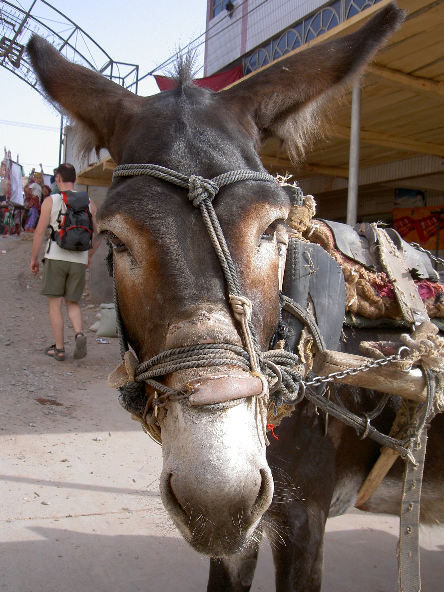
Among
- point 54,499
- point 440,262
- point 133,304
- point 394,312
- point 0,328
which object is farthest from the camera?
point 0,328

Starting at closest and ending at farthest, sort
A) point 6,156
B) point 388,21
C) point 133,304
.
point 133,304, point 388,21, point 6,156

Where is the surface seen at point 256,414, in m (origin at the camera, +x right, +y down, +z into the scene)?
(0.09, 0.31, 1.09)

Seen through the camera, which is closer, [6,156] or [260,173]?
[260,173]

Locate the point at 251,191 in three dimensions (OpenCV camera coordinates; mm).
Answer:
(92, -330, 1326)

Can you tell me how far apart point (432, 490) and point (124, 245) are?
194 cm

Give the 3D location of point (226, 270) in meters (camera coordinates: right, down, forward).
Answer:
(0.01, -0.07, 1.18)

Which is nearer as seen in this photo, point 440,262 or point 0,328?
point 440,262

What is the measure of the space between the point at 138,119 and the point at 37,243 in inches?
163

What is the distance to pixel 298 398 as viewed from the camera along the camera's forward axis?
1468 millimetres

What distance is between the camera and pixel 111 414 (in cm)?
438

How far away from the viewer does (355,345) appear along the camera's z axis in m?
1.98

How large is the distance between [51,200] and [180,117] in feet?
13.1

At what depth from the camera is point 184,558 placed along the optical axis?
2.61 metres

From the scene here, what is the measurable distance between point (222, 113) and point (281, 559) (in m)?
1.76

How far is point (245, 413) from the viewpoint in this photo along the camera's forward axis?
103cm

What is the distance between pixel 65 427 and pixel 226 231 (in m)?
3.41

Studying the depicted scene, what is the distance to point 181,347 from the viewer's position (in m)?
1.08

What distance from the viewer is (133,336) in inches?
54.4

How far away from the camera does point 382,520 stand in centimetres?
329

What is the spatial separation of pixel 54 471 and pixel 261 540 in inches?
81.9

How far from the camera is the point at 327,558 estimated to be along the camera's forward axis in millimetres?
2758
